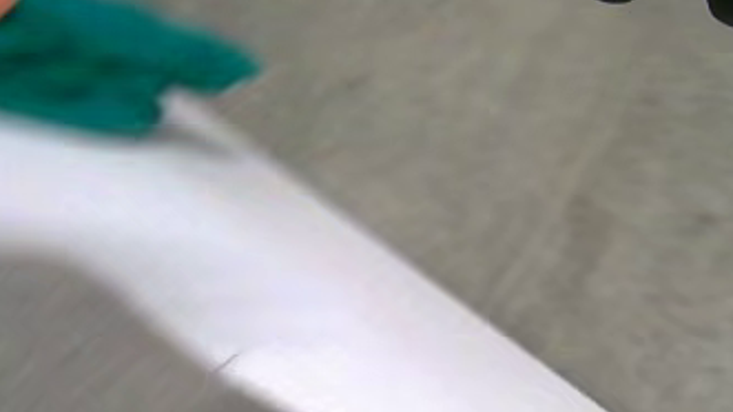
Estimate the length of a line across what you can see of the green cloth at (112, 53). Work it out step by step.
Physical size ≈ 9.2 cm
Edges: (92, 132), (127, 1)
Size in the image = √((127 - 92)² + (132 - 1)²) = 136 px
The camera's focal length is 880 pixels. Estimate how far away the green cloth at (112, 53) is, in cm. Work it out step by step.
Distance = focal length × physical size / size in the image = 880 × 9.2 / 136 = 59.5 cm
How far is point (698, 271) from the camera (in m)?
0.607
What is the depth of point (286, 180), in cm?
76.6
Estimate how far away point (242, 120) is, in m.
0.820
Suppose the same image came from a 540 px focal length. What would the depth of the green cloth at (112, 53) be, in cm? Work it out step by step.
Distance = focal length × physical size / size in the image = 540 × 9.2 / 136 = 36.5 cm
